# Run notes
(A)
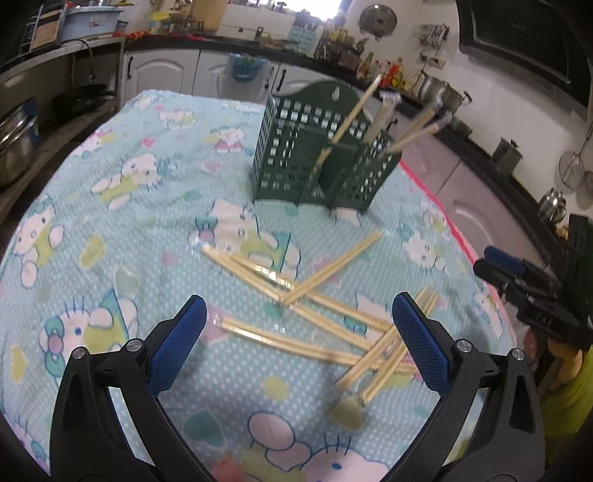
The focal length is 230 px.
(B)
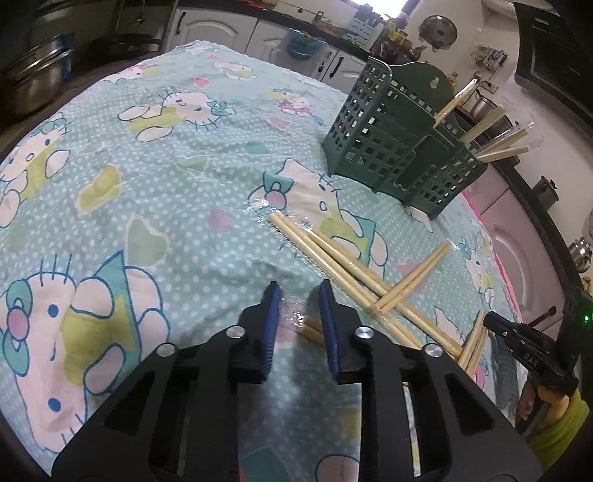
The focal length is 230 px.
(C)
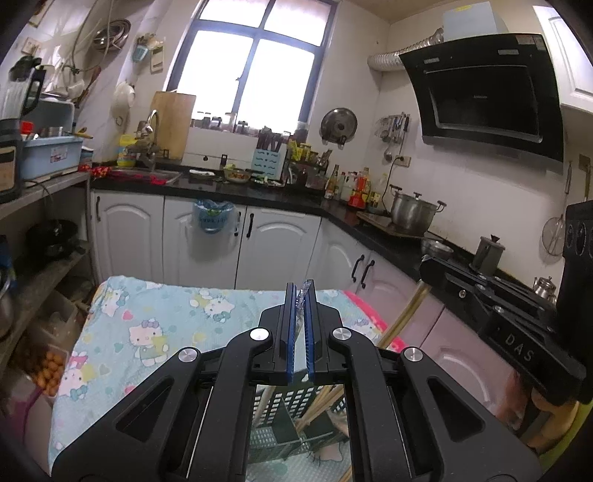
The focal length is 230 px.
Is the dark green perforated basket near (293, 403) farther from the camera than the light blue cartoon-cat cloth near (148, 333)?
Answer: no
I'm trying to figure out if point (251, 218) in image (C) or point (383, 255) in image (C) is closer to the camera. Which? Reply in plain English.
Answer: Between point (251, 218) in image (C) and point (383, 255) in image (C), the one more in the foreground is point (383, 255) in image (C).
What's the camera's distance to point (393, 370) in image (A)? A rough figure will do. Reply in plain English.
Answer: The camera sees point (393, 370) in image (A) at a depth of 17 centimeters.
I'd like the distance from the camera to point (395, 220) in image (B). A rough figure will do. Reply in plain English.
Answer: From the lens, point (395, 220) in image (B) is about 22 centimeters away.
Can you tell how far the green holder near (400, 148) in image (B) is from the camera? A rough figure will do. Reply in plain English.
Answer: The distance between the lens and the green holder near (400, 148) in image (B) is 19 centimeters.
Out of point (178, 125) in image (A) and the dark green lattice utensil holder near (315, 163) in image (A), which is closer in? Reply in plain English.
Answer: Between point (178, 125) in image (A) and the dark green lattice utensil holder near (315, 163) in image (A), the one closer to the camera is the dark green lattice utensil holder near (315, 163) in image (A).
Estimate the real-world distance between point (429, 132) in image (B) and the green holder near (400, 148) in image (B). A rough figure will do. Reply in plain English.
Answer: Between point (429, 132) in image (B) and the green holder near (400, 148) in image (B), the distance is 4 centimeters.
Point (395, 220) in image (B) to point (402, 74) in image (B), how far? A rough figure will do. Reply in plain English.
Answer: The distance separating point (395, 220) in image (B) and point (402, 74) in image (B) is roughly 17 centimeters.
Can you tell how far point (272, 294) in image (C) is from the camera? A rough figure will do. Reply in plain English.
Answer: Point (272, 294) in image (C) lies at roughly 65 centimeters from the camera.
